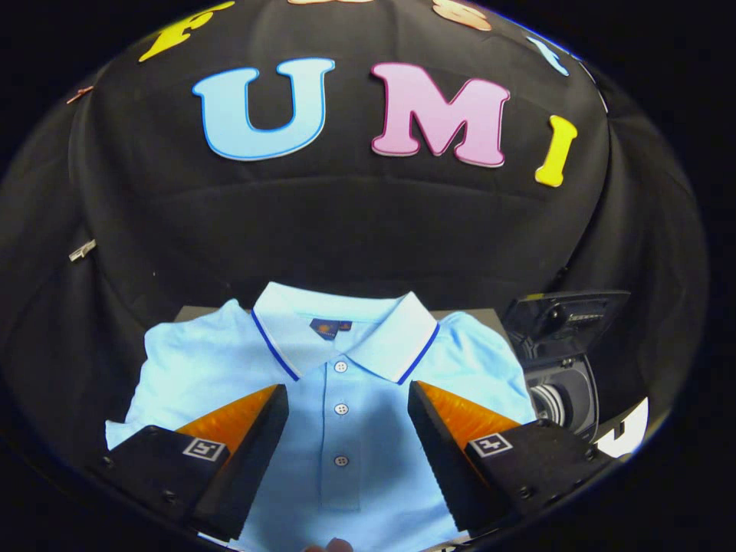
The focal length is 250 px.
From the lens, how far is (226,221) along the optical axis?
22.74 inches

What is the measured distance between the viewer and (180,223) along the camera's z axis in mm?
553

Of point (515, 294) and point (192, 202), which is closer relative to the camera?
point (192, 202)

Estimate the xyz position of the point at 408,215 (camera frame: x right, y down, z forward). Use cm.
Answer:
(10.6, -18.2, 63.2)

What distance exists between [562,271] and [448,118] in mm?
844

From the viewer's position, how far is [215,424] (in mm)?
80

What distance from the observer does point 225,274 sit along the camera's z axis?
2.251ft

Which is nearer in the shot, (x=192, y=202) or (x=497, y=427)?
(x=497, y=427)

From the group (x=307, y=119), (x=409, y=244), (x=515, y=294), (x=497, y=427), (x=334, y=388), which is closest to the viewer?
(x=497, y=427)

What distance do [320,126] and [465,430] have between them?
611 millimetres

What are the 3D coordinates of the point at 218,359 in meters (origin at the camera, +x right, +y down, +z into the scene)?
(-0.139, 0.089, 0.194)

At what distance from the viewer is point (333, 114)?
0.448 metres

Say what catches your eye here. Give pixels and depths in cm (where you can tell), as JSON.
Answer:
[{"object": "little washing machine", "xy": [561, 383]}, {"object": "light blue polo shirt", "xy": [343, 414], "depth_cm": 16.3}]

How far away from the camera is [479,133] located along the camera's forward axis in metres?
0.496

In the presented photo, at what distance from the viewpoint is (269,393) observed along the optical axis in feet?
0.406

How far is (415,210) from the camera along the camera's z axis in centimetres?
62.6

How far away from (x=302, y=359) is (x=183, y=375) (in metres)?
0.122

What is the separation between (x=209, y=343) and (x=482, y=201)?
712 millimetres
